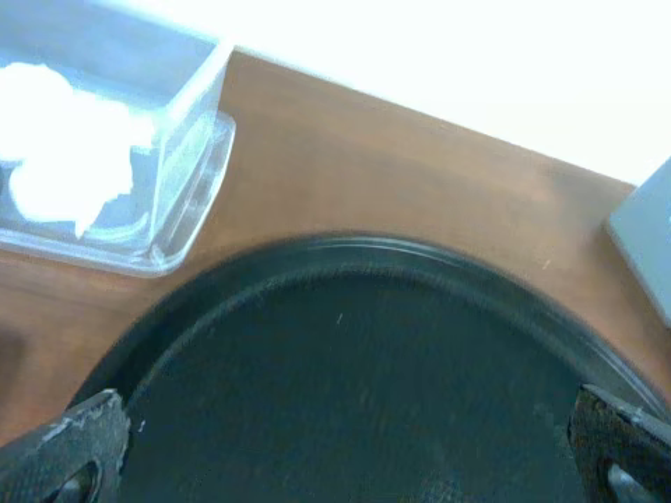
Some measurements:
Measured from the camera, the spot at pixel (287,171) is 40 centimeters away.
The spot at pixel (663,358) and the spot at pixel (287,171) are 35 centimeters apart.
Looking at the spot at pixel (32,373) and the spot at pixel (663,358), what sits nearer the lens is the spot at pixel (32,373).
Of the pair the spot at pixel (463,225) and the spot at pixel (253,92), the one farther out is the spot at pixel (253,92).
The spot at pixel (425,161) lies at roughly 48 centimeters from the camera.
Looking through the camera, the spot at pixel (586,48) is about 52 centimeters away.
